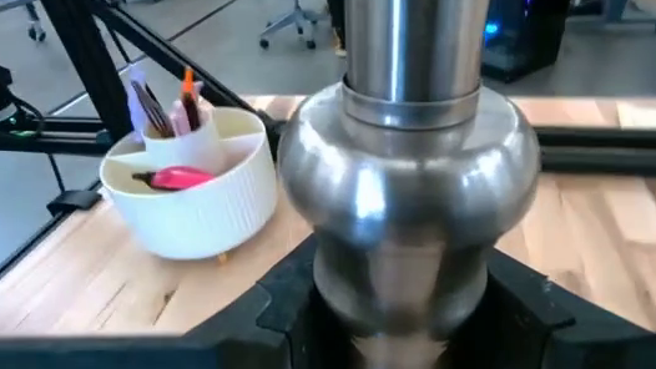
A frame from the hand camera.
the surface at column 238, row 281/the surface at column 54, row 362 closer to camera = surface at column 54, row 362
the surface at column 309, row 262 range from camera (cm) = 7.9
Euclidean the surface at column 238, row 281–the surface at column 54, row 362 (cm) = 34.8
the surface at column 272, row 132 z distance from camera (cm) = 49.9
